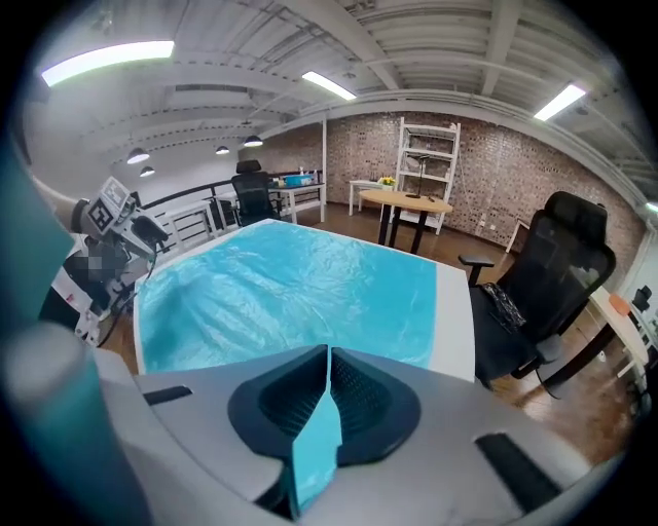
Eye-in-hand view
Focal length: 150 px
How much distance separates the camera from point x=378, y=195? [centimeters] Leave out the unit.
142.2
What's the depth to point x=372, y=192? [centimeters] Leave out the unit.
157.9
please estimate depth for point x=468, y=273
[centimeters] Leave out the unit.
160.1
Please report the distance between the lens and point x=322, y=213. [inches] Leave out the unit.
115.6
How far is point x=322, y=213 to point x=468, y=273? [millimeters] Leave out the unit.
2603
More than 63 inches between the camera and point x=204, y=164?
yes
